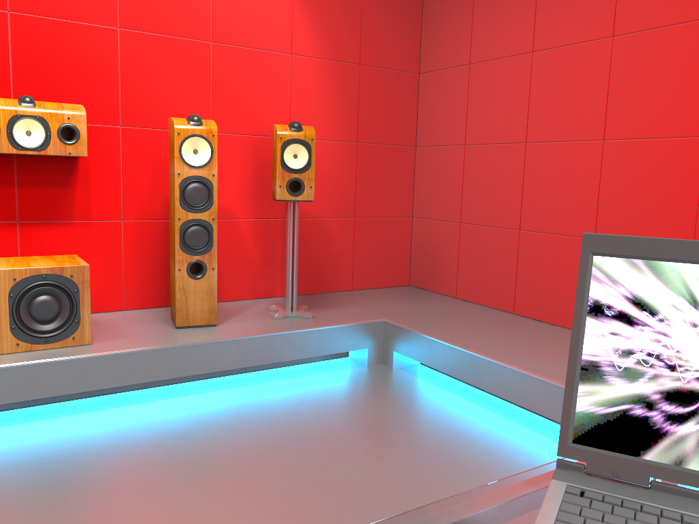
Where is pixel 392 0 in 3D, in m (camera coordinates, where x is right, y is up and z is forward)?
(0.29, 1.74, 4.01)

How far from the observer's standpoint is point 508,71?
3539mm

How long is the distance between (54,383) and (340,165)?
7.22ft

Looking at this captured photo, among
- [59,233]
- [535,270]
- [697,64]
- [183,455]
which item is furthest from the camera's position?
[535,270]

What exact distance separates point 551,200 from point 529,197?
0.16 metres

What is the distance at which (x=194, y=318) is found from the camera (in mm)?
3029

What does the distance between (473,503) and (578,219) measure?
2.80 meters

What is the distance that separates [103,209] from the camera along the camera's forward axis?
3221 mm

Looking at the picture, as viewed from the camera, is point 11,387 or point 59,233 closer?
point 11,387

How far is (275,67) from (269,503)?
2.60 metres

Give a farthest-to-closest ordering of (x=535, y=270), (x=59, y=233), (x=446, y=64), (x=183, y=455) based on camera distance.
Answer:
(x=446, y=64) > (x=535, y=270) > (x=59, y=233) > (x=183, y=455)

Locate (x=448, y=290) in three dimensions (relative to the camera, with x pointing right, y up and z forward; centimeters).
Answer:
(67, -19, 407)

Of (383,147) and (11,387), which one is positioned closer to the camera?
(11,387)

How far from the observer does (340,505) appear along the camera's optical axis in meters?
1.91

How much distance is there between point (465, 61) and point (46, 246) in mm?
2678

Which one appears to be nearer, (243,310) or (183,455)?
(183,455)

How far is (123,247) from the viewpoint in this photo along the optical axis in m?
3.30

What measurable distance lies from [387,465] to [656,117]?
78.9 inches

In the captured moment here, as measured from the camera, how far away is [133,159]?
3.27 m

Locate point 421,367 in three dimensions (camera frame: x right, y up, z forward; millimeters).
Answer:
(397, -581, 3335)

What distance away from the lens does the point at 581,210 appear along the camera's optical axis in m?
3.17

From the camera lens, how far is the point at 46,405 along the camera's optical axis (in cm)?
263

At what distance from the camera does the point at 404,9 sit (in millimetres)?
4075
